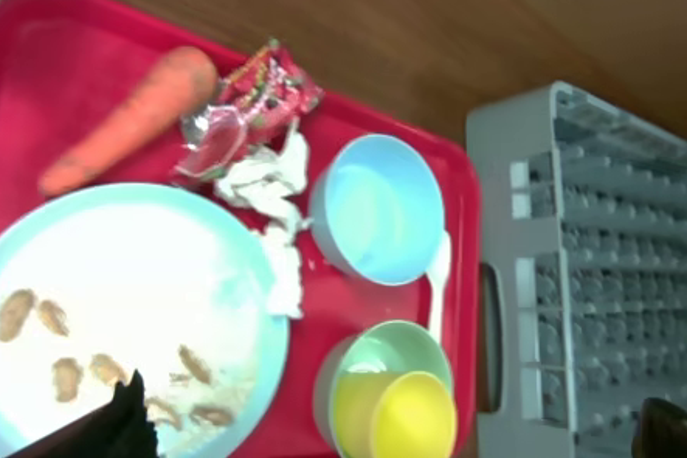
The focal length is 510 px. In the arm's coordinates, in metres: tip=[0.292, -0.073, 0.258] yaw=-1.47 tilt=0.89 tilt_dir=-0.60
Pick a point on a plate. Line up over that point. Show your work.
Plate: at (124, 238)
Spot straight below the gripper: (116, 359)
Offset right in the image ≈ -0.003 m
Offset up in the image ≈ 0.074 m
Image right, in the arm's axes = (cos(yaw), sin(yaw)) = (cos(-1.47), sin(-1.47)) = (0.101, -0.995)
Image up, in the arm's axes = (-sin(yaw), cos(yaw)) = (0.995, 0.101)
Move = offset right × image right + offset up × image up = -0.003 × (0.101, -0.995) + 0.074 × (0.995, 0.101) = (0.073, 0.010) m
Goal = tip + move = (0.292, -0.073) + (0.073, 0.010) = (0.365, -0.063) m
Distance to move = √(0.073² + 0.010²) = 0.074 m
Lined up already (within 0.02 m)? 0.074 ≥ 0.02, so no
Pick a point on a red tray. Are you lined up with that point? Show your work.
Red tray: at (70, 47)
Spot straight below the gripper: (116, 359)
Offset right in the image ≈ -0.044 m
Offset up in the image ≈ 0.189 m
Image right, in the arm's axes = (cos(yaw), sin(yaw)) = (cos(-1.47), sin(-1.47)) = (0.101, -0.995)
Image up, in the arm's axes = (-sin(yaw), cos(yaw)) = (0.995, 0.101)
Move = offset right × image right + offset up × image up = -0.044 × (0.101, -0.995) + 0.189 × (0.995, 0.101) = (0.184, 0.063) m
Goal = tip + move = (0.292, -0.073) + (0.184, 0.063) = (0.476, -0.010) m
Distance to move = √(0.184² + 0.063²) = 0.194 m
Lined up (within 0.02 m)? 0.194 ≥ 0.02, so no
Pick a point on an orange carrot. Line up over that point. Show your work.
Orange carrot: at (177, 87)
Spot straight below the gripper: (116, 359)
Offset right in the image ≈ 0.013 m
Offset up in the image ≈ 0.169 m
Image right, in the arm's axes = (cos(yaw), sin(yaw)) = (cos(-1.47), sin(-1.47)) = (0.101, -0.995)
Image up, in the arm's axes = (-sin(yaw), cos(yaw)) = (0.995, 0.101)
Move = offset right × image right + offset up × image up = 0.013 × (0.101, -0.995) + 0.169 × (0.995, 0.101) = (0.169, 0.004) m
Goal = tip + move = (0.292, -0.073) + (0.169, 0.004) = (0.461, -0.069) m
Distance to move = √(0.169² + 0.004²) = 0.169 m
Lined up already (within 0.02 m)? 0.169 ≥ 0.02, so no
